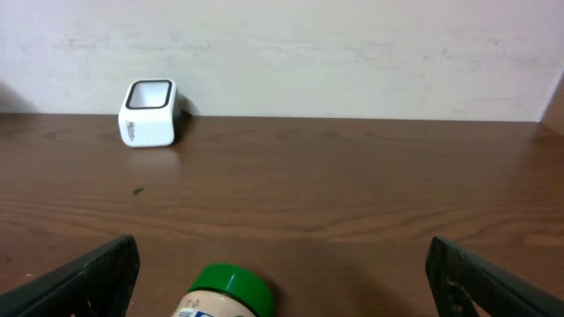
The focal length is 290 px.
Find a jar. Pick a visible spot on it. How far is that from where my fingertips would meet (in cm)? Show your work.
Where the fingertips would meet: at (278, 262), depth ≈ 9.5 cm
Jar: at (227, 293), depth ≈ 19.4 cm
Ahead = object depth − fingertip depth = 19.4 − 9.5 = 9.9 cm
Right of the fingertips ≈ -3.5 cm
Down from the fingertips ≈ 5.8 cm
Total distance = √(ahead² + right² + down²) = √(9.9² + (-3.5)² + 5.8²) = 12.0 cm
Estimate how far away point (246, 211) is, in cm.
36.1
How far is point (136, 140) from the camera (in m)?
0.49
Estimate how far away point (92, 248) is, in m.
0.31
